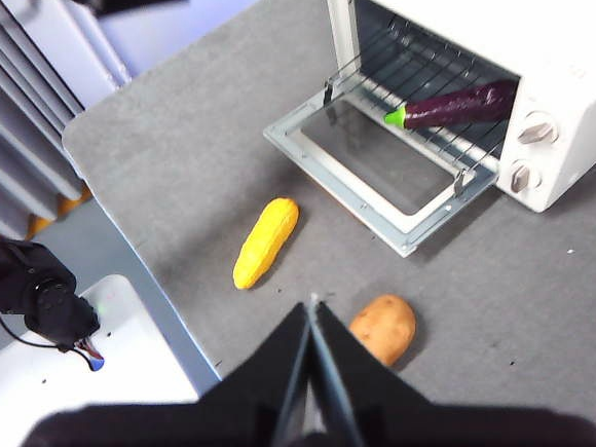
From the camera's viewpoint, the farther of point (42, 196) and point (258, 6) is point (42, 196).
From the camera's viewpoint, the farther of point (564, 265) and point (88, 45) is point (88, 45).
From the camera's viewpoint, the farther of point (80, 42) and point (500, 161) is point (80, 42).
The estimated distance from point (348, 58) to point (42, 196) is 1378 mm.
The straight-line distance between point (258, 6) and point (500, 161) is 602 mm.
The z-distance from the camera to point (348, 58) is 672 mm.
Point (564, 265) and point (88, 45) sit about 1380 mm from each other.
